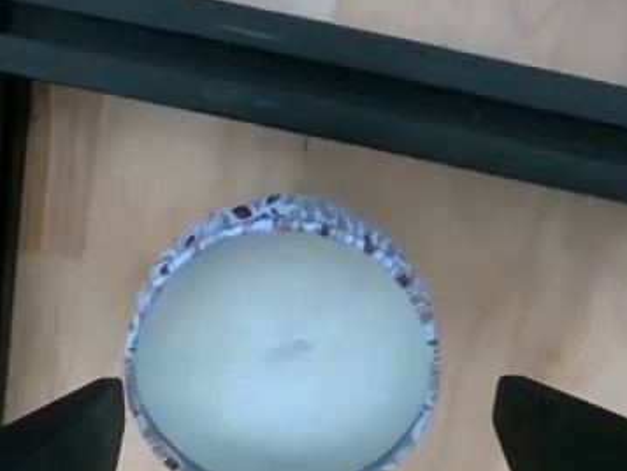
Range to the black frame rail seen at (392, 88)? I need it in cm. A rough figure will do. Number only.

11

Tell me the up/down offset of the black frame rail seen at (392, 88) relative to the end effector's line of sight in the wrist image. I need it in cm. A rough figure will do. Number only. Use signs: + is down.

-6

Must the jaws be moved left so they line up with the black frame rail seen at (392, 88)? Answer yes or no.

no

